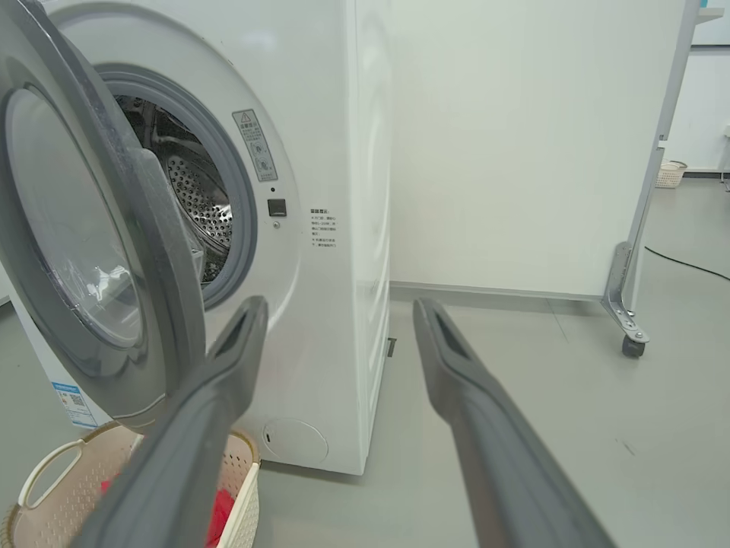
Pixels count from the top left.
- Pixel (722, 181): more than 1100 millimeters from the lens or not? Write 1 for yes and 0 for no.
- 1
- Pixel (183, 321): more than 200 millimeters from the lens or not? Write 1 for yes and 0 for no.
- 1
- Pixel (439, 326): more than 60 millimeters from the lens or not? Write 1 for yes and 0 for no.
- 1
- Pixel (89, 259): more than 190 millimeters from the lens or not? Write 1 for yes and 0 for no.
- 1
